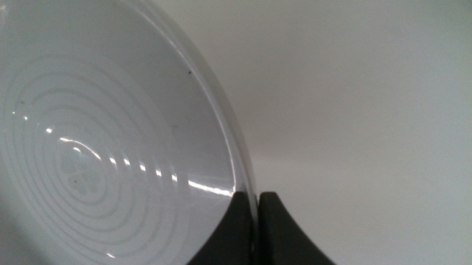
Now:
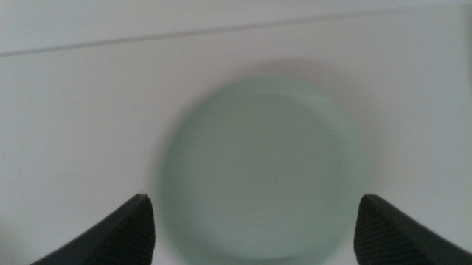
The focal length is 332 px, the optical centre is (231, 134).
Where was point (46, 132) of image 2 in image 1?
out of view
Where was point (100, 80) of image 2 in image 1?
out of view
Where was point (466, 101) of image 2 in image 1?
out of view
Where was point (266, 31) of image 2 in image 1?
out of view
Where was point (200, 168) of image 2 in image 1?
out of view
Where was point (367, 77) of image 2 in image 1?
out of view
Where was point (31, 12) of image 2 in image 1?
out of view
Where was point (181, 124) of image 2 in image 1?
out of view
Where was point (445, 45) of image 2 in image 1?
out of view
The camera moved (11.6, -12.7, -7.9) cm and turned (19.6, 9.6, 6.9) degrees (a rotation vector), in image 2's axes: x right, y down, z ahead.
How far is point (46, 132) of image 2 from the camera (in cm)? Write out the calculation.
In image 1: out of view, so can't triangulate
Estimated depth ≈ 33.9 cm
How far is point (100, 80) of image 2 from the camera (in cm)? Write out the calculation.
In image 1: out of view, so can't triangulate
Estimated depth ≈ 34.4 cm
